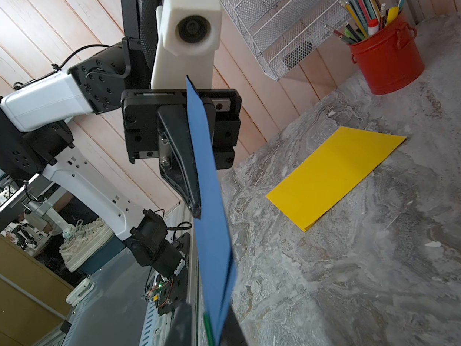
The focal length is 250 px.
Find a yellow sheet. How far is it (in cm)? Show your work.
Location: (355, 150)
Opposite edges: (285, 214), (374, 132)
Apparent size = √((374 - 285)² + (214 - 132)²) = 121 px
Real size ≈ 22.2 cm
Depth = focal length · real size / apparent size = 250 · 22.2 / 121 = 45.9 cm
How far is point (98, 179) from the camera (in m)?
0.47
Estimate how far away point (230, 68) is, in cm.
69.4
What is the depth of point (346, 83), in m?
0.68
